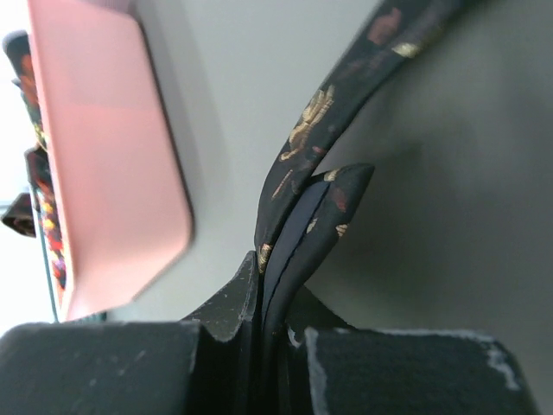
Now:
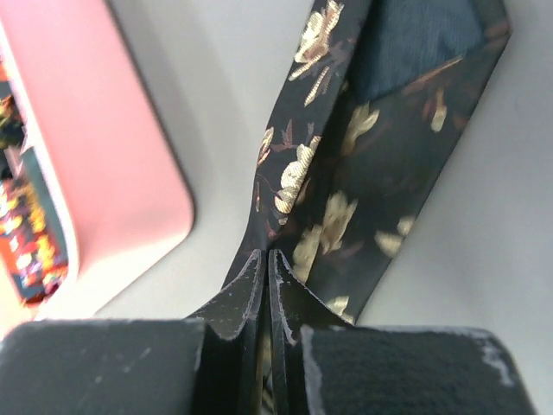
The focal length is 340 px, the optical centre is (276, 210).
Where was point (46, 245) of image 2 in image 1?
[67, 244]
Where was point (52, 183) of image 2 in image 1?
[57, 198]
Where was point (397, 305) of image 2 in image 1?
hidden
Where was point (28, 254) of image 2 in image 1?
[54, 250]
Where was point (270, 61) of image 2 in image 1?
[246, 94]
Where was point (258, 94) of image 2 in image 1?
[237, 124]
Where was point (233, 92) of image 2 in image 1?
[220, 119]
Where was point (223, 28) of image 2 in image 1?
[214, 57]
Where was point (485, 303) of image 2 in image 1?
hidden
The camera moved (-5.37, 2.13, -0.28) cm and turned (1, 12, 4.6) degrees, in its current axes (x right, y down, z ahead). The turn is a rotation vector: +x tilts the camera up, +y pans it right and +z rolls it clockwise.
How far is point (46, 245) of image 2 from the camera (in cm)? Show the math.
Same point in image 1: (67, 244)
Lens distortion: small
With the camera's turn undone = (67, 244) rotated by (-1, -12, -4.6) degrees = (-44, 279)
Parallax in x = -44 - 46 = -90 px
Pixels from centre = -44 - 276 = -320 px
Depth = (focal length × move right - pixels from centre × move ahead) / parallax = (340 × (-5.37) - (-320) × (-0.28)) / (-90) = (-1825.8 - 89.6) / (-90) = -1915.4 / (-90) = 21.3 cm
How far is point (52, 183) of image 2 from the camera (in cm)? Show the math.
Same point in image 1: (57, 198)
Lens distortion: small
With the camera's turn undone = (57, 198) rotated by (-1, -12, -4.6) degrees = (-61, 226)
Parallax in x = -61 - 52 = -113 px
Pixels from centre = -61 - 276 = -337 px
Depth = (focal length × move right - pixels from centre × move ahead) / parallax = (340 × (-5.37) - (-337) × (-0.28)) / (-113) = (-1825.8 - 94.36) / (-113) = -1920.16 / (-113) = 17.0 cm
